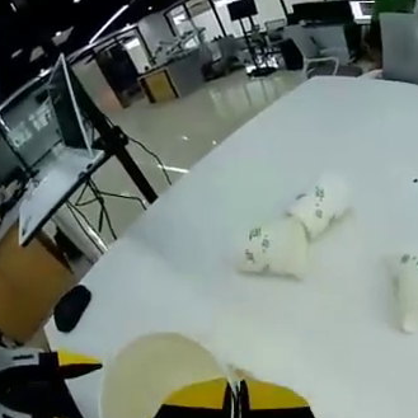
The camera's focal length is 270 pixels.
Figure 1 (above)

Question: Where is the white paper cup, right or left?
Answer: right

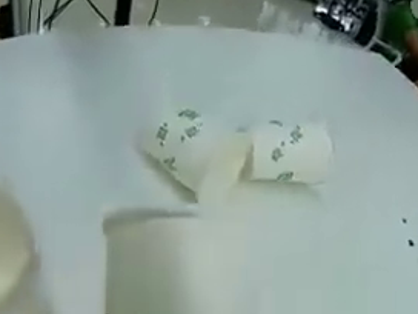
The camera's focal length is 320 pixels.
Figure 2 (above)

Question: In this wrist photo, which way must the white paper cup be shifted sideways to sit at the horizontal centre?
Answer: left

